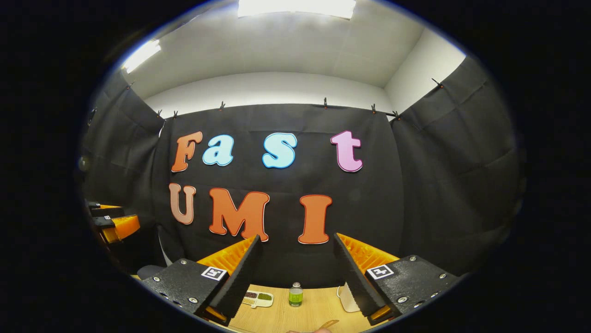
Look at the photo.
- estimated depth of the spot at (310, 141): 92.9 centimeters
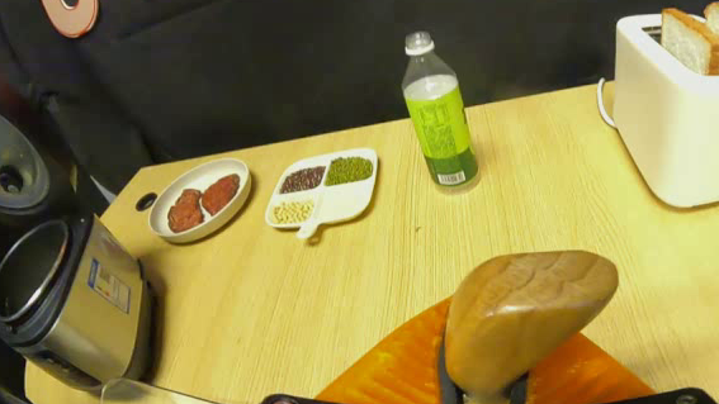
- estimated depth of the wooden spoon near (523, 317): 8.0 centimeters
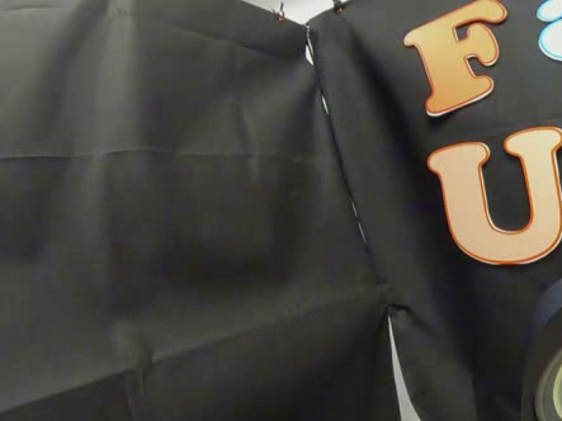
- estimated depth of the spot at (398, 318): 100.0 centimeters
